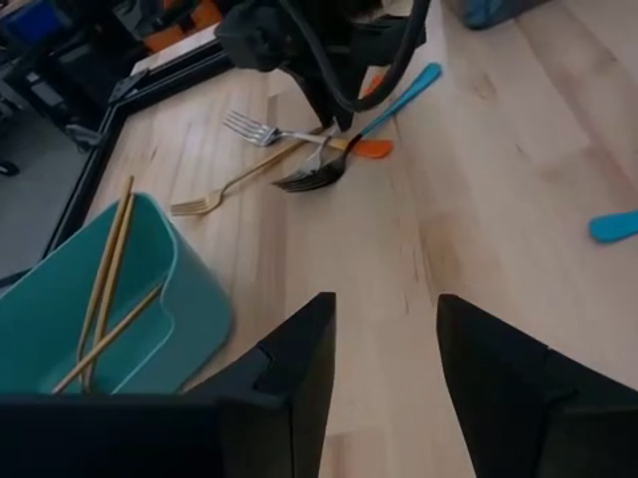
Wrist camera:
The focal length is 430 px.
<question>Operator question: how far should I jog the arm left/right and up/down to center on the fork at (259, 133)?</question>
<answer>0.12 metres left, then 0.01 metres up</answer>
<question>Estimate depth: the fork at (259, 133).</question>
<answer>0.47 metres</answer>
